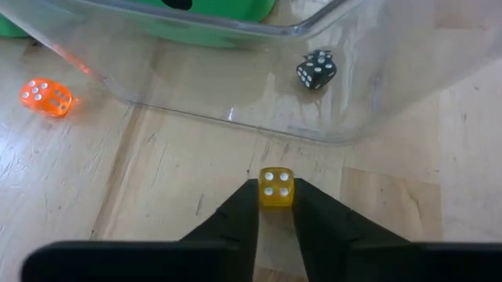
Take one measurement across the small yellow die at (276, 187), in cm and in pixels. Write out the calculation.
Real size ≈ 1.6 cm
Edge pixels: (276, 167), (276, 207)
Size in pixels = 207 - 167 = 40 px
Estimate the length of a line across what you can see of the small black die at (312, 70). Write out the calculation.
Real size ≈ 1.6 cm
Edge pixels: (299, 77), (332, 62)
Size in pixels = √((332 - 299)² + (77 - 62)²) = 36 px
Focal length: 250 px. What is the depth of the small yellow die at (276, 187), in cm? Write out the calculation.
Distance from the camera = focal length · real size / size in pixels = 250 · 1.6 / 40 = 10.0 cm
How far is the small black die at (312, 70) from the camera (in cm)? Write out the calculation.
Distance from the camera = focal length · real size / size in pixels = 250 · 1.6 / 36 = 11.1 cm
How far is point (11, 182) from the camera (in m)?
0.113
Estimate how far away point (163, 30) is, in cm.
13.7
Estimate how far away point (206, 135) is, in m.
0.120
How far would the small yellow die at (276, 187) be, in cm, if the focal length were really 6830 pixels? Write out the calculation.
Distance from the camera = focal length · real size / size in pixels = 6830 · 1.6 / 40 = 273.2 cm
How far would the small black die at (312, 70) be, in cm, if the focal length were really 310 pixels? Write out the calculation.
Distance from the camera = focal length · real size / size in pixels = 310 · 1.6 / 36 = 13.8 cm
